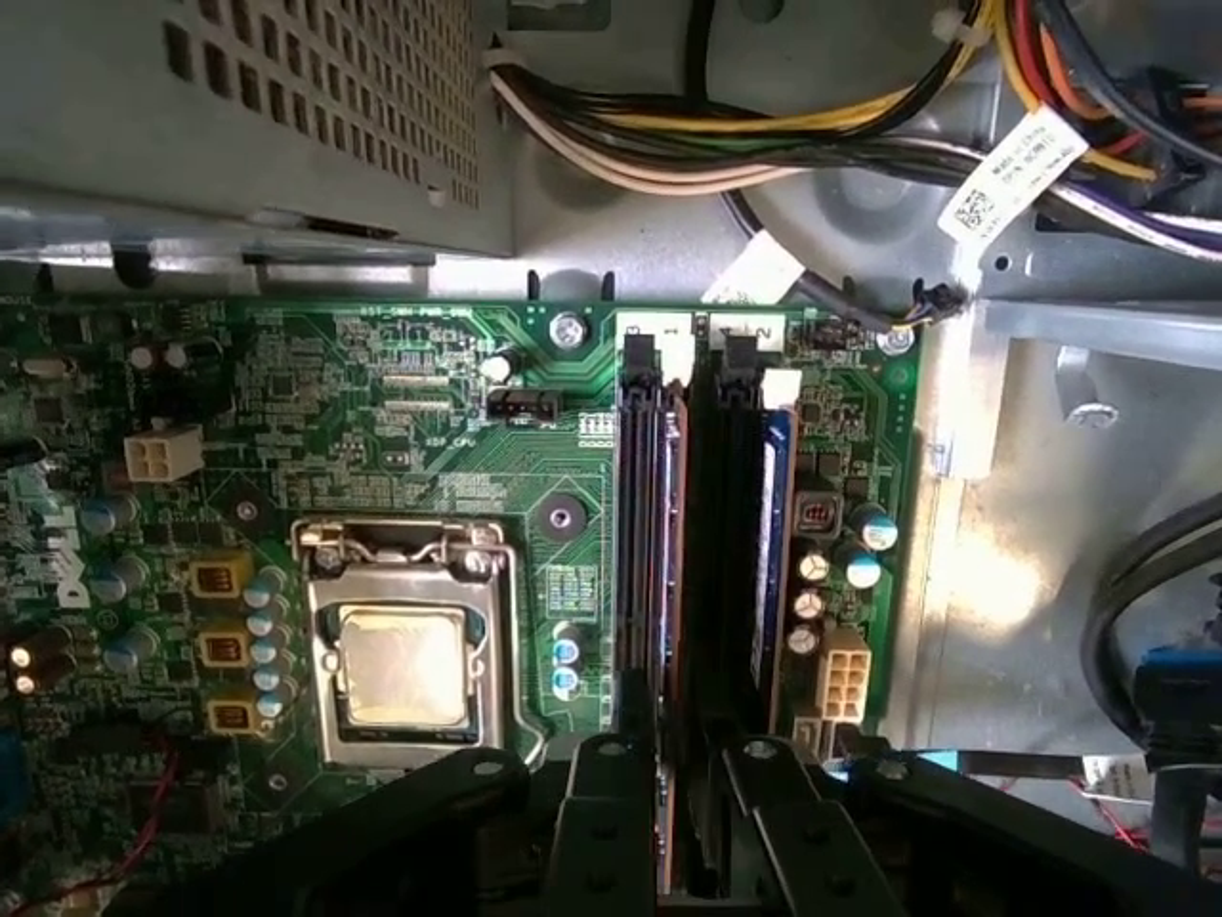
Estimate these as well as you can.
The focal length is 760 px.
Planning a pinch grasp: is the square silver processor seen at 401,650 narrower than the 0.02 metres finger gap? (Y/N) N
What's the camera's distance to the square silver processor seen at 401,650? 0.18 metres
